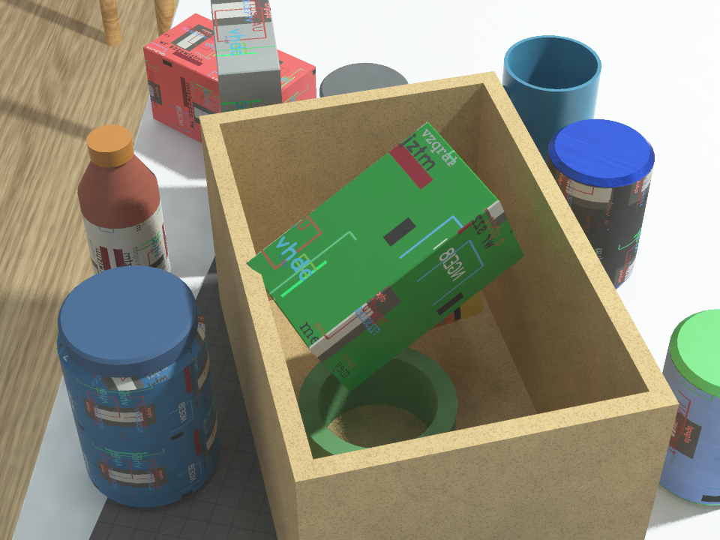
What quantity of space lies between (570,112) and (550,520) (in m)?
0.392

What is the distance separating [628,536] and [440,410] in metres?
0.142

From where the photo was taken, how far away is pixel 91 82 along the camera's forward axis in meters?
2.189

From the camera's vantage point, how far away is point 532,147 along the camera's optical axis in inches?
32.02

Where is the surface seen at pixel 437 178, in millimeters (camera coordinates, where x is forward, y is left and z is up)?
(724, -43, 51)

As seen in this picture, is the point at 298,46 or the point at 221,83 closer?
the point at 221,83

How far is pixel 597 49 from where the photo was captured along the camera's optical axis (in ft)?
3.907

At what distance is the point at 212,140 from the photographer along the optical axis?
32.29 inches

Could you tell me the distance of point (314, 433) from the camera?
80.2cm

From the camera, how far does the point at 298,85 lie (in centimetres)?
103.5

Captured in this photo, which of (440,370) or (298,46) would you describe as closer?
(440,370)

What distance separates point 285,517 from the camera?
723mm

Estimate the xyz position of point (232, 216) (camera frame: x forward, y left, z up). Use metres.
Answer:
(0.768, 0.075, 0.032)

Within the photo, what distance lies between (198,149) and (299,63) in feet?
0.385

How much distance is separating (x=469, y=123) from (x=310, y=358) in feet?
0.646

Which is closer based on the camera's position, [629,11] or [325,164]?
[325,164]

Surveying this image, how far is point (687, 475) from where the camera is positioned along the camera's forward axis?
809 millimetres

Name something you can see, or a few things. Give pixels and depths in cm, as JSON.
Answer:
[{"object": "bottle", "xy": [121, 205], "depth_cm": 88.2}, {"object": "jar", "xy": [139, 385], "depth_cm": 74.0}]
